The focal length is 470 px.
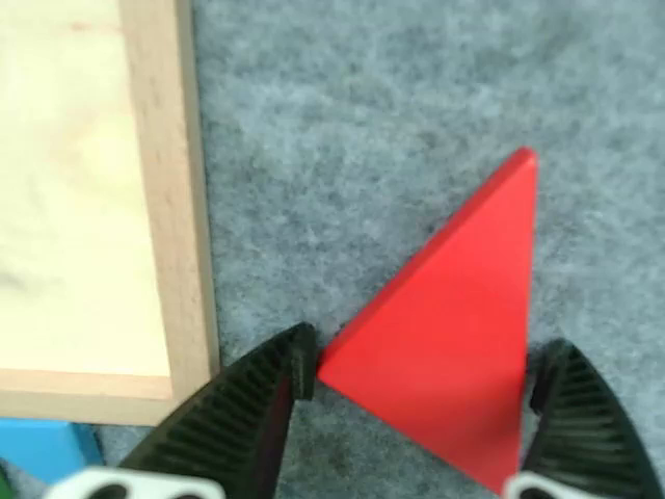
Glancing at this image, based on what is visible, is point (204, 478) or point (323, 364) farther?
point (323, 364)

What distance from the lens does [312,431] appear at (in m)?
0.133

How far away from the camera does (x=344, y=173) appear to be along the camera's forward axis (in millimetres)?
102

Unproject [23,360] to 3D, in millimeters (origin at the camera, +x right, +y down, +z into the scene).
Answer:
(-81, 28, 119)

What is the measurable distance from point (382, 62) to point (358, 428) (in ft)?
0.311

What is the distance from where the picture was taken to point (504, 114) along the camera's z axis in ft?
0.316

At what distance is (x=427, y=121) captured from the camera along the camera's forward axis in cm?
9.7

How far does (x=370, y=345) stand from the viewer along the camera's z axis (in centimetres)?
11.1

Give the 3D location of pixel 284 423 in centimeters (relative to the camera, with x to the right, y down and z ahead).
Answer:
(-1.2, 3.8, 10.1)

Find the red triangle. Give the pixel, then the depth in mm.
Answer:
[448, 333], 109 mm

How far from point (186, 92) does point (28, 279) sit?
0.060m

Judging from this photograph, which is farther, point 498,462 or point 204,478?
point 498,462

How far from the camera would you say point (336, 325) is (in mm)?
117

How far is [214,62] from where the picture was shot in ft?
0.310

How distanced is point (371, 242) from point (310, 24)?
0.047m

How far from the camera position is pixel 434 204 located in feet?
0.342

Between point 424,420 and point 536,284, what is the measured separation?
0.144ft

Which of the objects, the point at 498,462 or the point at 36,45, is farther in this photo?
the point at 498,462
